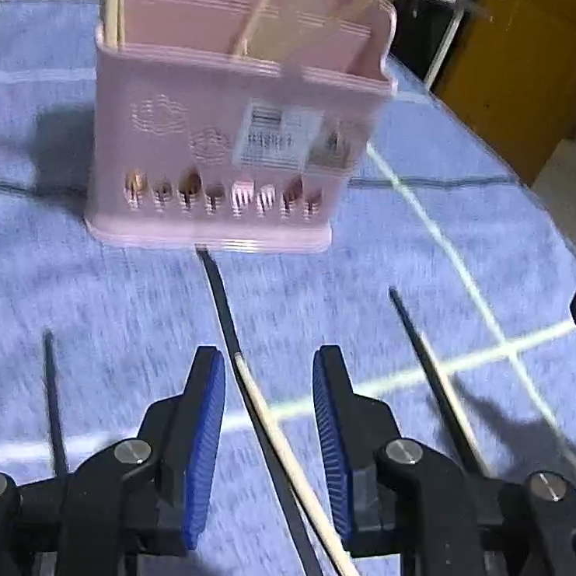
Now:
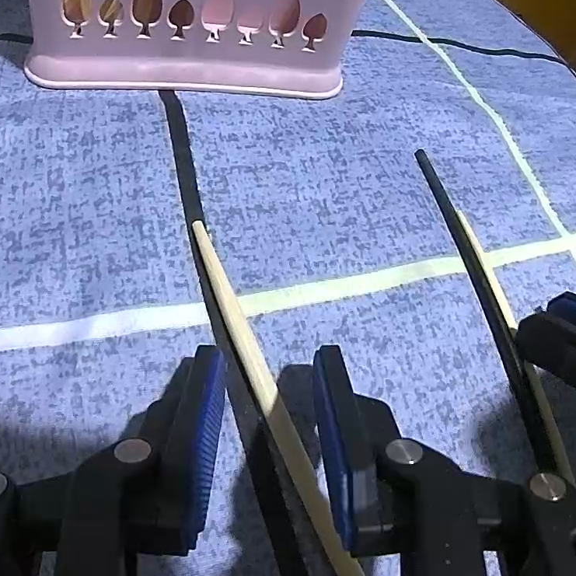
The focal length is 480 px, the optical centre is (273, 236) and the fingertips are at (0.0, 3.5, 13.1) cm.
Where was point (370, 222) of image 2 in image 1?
[355, 349]
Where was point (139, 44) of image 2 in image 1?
[182, 215]
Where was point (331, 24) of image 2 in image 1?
[325, 196]
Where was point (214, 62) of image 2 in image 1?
[237, 227]
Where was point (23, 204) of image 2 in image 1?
[111, 343]
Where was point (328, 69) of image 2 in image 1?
[322, 228]
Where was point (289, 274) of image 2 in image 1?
[301, 391]
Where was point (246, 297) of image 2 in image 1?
[275, 407]
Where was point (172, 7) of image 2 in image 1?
[209, 187]
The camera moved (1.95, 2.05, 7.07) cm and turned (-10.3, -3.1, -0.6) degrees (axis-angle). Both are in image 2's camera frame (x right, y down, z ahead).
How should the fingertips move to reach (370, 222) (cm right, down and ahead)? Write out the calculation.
Same point in image 1: (355, 349)
Lens distortion: too large to triangulate
Estimated depth: about 17.1 cm
Right of the camera = (x - centre x) * depth / focal length = (370 - 273) * 17.1 / 480 = 3.5 cm
Down from the camera = (y - centre y) * depth / focal length = (222 - 236) * 17.1 / 480 = -0.5 cm
From the fingertips = (right, down, depth) - fingertips = (3.5, -0.5, 17.1) - (0.0, 3.5, 13.1) = (3.5, -4.0, 4.0) cm
Is that point where the fingertips would close? no
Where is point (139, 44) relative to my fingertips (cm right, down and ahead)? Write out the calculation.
Same point in image 1: (182, 215)
Lens distortion: too large to triangulate
Estimated depth: about 17.7 cm
Right of the camera: about -5.4 cm
Down from the camera: about -7.8 cm
From the fingertips = (right, down, depth) - fingertips = (-5.4, -7.8, 17.7) - (0.0, 3.5, 13.1) = (-5.4, -11.3, 4.6) cm
Is that point where the fingertips would close? no
